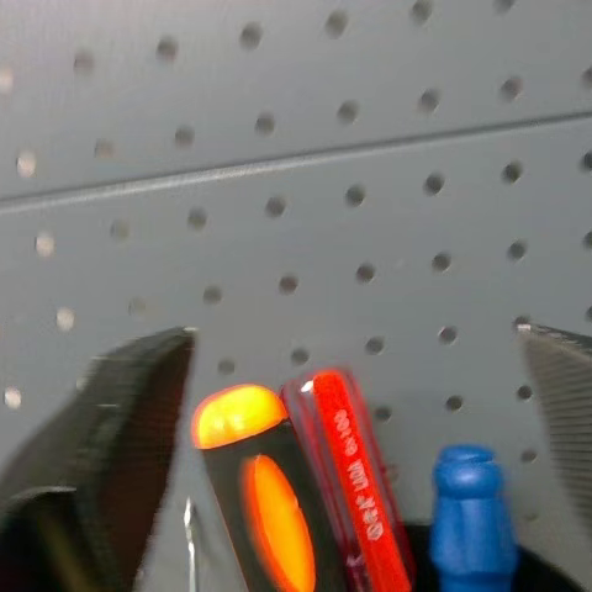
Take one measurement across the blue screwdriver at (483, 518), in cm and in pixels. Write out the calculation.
Actual size ≈ 1.9 cm
Edges: (432, 518), (511, 518)
Size in pixels = 511 - 432 = 79 px
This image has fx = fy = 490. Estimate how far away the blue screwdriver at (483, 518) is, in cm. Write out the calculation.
Distance = focal length * actual size / size in pixels = 490 * 1.9 / 79 = 11.8 cm
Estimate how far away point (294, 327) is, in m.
0.167
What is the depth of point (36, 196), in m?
0.156
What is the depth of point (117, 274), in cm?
16.2
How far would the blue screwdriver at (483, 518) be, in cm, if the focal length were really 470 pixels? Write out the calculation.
Distance = focal length * actual size / size in pixels = 470 * 1.9 / 79 = 11.3 cm
